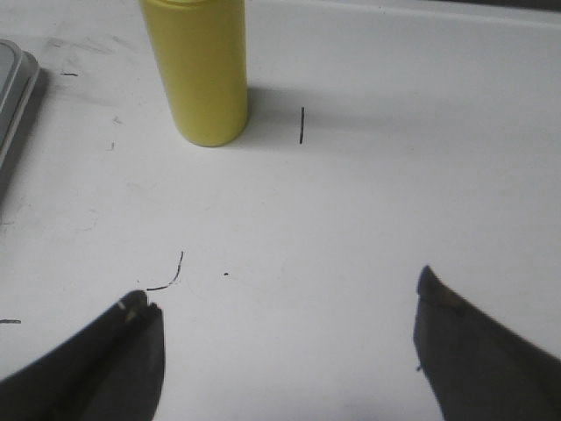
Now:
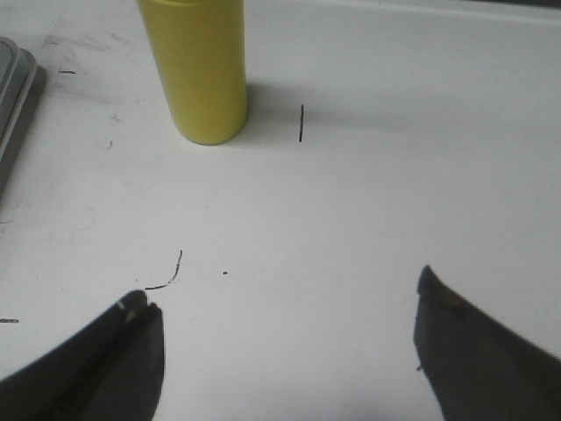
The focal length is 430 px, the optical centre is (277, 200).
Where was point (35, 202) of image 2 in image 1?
[37, 203]
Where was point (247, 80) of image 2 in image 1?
[248, 82]
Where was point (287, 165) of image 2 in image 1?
[287, 166]
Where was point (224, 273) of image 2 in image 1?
[225, 274]
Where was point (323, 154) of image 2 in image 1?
[324, 156]
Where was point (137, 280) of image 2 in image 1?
[138, 281]
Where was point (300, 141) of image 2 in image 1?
[300, 143]
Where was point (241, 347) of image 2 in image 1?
[242, 348]
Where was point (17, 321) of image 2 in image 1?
[18, 322]
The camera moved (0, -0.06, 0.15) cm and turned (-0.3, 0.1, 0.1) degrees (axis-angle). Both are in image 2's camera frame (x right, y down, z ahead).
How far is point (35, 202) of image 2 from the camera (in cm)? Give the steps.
In image 1: (37, 203)
Lens distortion: small
With the camera's turn undone = (37, 203) rotated by (0.3, -0.1, -0.1) degrees = (36, 201)
Shift in x = 36 - 35 = 1 px, too small to triangulate
Depth by eye ≈ 32.8 cm
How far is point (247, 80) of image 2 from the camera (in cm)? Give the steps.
In image 1: (248, 82)
Lens distortion: small
With the camera's turn undone = (248, 82) rotated by (0.3, -0.1, -0.1) degrees = (247, 80)
Shift in x = 247 - 247 = 0 px, too small to triangulate
Depth by eye ≈ 39.0 cm
